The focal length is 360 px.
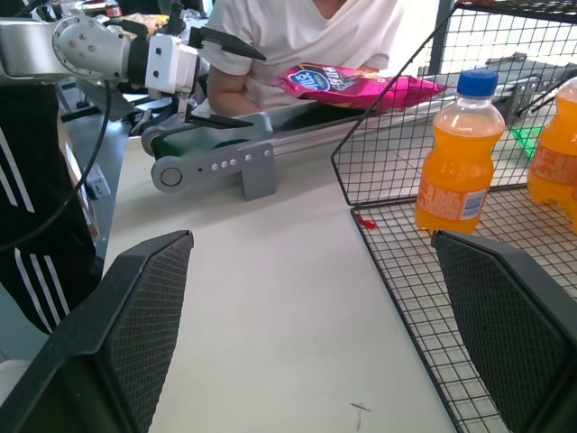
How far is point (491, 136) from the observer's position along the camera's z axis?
0.286 meters

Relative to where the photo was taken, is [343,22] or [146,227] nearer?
[146,227]

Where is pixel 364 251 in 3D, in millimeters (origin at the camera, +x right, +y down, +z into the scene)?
(78, 35, 348)

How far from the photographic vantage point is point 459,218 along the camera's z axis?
0.326 meters

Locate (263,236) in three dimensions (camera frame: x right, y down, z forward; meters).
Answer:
(-0.022, 0.023, 0.381)

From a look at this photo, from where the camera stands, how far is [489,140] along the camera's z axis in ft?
0.941

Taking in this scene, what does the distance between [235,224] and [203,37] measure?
205 mm

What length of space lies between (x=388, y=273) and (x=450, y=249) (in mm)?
239

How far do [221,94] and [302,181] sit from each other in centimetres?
48.3

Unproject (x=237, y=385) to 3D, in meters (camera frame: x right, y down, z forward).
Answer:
(-0.033, 0.120, 0.249)

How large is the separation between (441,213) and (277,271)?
162mm

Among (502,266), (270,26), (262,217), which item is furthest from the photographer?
(270,26)

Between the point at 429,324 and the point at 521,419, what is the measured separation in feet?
0.747

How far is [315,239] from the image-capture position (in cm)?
36.9

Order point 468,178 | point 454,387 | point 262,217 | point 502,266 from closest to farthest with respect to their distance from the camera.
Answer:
point 502,266
point 454,387
point 468,178
point 262,217

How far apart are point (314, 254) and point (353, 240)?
4.5 centimetres

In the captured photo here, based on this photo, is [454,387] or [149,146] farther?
[149,146]

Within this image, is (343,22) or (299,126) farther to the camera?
(343,22)

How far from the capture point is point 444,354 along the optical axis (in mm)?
256

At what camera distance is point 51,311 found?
80.4cm

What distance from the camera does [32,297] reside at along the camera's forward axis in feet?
2.541

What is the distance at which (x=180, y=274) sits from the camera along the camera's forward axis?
90mm

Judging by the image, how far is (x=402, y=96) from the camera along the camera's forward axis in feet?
1.440
